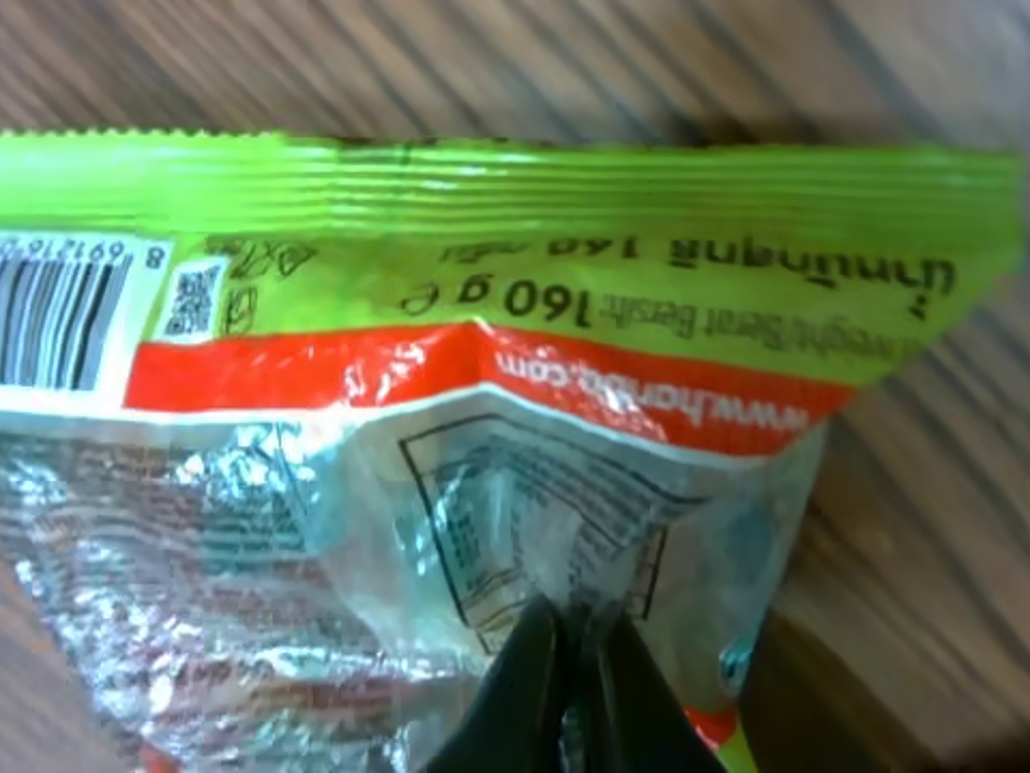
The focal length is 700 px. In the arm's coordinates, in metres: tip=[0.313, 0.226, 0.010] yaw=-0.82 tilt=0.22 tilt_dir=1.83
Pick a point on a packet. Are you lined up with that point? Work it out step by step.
Packet: at (378, 387)
Spot straight below the gripper: (596, 564)
Gap right in the image ≈ -0.023 m
Gap up in the image ≈ 0.037 m
Image right, in the arm's axes = (cos(yaw), sin(yaw)) = (cos(-0.82), sin(-0.82)) = (0.682, -0.731)
Image up, in the arm's axes = (-sin(yaw), cos(yaw)) = (0.731, 0.682)
Move = gap right × image right + gap up × image up = -0.023 × (0.682, -0.731) + 0.037 × (0.731, 0.682) = (0.011, 0.042) m
New position = tip + move = (0.313, 0.226) + (0.011, 0.042) = (0.324, 0.268) m
Length of the move = √(0.011² + 0.042²) = 0.043 m
Lined up (within 0.02 m)? 0.043 ≥ 0.02, so no
